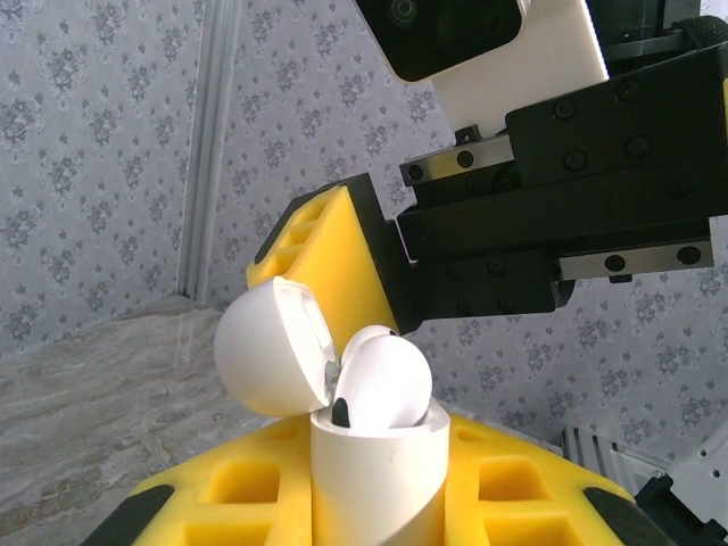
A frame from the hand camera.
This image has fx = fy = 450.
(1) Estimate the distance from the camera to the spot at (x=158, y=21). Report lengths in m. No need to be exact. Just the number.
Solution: 0.64
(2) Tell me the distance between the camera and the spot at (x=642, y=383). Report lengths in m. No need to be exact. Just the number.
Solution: 0.62
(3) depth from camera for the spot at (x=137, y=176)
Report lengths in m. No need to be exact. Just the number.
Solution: 0.69
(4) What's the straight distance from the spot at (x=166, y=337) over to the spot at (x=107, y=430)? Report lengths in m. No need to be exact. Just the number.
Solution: 0.21
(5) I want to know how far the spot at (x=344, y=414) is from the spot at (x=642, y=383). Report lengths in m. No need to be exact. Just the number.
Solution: 0.70
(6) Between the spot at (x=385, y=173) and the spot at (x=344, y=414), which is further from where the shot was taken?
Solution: spot at (x=385, y=173)
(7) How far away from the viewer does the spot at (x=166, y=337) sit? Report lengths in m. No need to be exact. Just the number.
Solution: 0.69
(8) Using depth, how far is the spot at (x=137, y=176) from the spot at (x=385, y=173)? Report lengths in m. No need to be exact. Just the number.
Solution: 0.38
